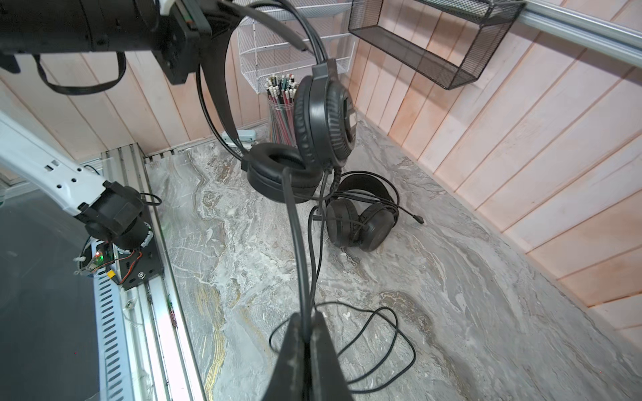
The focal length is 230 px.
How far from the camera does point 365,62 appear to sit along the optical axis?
782 mm

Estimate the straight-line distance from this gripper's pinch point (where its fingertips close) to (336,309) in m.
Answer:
0.385

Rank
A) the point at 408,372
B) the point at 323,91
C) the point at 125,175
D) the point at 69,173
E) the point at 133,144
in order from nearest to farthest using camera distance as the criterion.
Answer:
the point at 323,91 < the point at 69,173 < the point at 408,372 < the point at 125,175 < the point at 133,144

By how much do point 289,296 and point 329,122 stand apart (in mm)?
342

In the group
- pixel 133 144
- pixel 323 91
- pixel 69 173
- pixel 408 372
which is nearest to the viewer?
pixel 323 91

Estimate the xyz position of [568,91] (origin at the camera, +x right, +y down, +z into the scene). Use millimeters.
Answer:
(495, -183, 423)

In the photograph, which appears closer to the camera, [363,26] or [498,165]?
[498,165]

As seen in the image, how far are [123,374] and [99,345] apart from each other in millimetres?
70

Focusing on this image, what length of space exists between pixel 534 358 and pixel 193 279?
0.663 meters

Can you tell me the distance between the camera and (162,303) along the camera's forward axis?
0.428 meters

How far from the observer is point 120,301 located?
424 millimetres

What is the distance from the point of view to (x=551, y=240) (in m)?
0.514

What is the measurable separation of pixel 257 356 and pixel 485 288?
1.595 feet

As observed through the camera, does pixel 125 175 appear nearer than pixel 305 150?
No

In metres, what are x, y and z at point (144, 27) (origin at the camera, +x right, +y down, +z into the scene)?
(-0.137, -0.135, 0.192)

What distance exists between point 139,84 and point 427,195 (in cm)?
81.9

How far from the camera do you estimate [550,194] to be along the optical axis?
0.490 metres

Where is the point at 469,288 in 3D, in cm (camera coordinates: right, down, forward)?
(35.4, 18.7, 48.1)

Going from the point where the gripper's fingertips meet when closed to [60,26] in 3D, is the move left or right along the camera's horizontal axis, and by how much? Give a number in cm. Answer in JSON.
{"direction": "left", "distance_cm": 16.8}

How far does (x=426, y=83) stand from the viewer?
634 mm

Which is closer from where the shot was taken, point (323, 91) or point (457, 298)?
point (323, 91)

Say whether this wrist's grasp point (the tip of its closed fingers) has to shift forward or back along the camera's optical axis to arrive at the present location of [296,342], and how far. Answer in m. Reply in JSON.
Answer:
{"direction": "back", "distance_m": 0.021}

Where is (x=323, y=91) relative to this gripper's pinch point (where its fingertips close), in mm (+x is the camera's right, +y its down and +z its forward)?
(19, -151, 135)

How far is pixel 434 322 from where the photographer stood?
438 millimetres

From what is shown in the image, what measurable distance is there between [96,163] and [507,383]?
1.025 meters

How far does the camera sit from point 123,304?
1.382 feet

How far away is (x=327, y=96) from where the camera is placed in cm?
23.1
